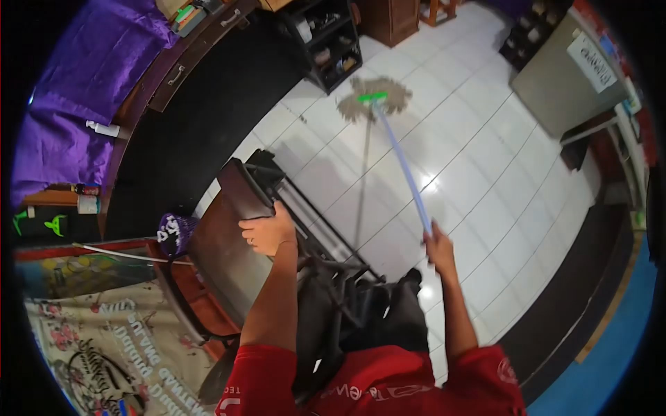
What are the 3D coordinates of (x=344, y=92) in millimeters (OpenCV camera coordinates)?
(44, -808, 1260)

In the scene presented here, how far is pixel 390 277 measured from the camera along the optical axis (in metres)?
1.225

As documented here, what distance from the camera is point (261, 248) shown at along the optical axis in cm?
44.7

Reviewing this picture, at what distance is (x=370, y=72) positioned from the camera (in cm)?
121.4

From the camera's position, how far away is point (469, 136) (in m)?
1.269

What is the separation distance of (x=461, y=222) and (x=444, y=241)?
0.800m

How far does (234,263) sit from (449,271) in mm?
684

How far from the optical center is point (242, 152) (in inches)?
55.64

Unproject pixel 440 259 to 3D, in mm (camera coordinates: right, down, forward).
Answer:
(211, 94, 396)

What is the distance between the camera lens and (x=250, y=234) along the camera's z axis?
45.3 centimetres

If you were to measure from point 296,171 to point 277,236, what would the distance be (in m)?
0.953

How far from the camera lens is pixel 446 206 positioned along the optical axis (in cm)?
106.8

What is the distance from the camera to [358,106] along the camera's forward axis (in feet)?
4.031

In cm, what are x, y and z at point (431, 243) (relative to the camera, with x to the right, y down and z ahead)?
(20.7, 6.6, 43.7)

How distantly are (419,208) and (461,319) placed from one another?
31.4cm

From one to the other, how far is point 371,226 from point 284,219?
33.59 inches

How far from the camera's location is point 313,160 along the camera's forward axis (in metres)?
1.308
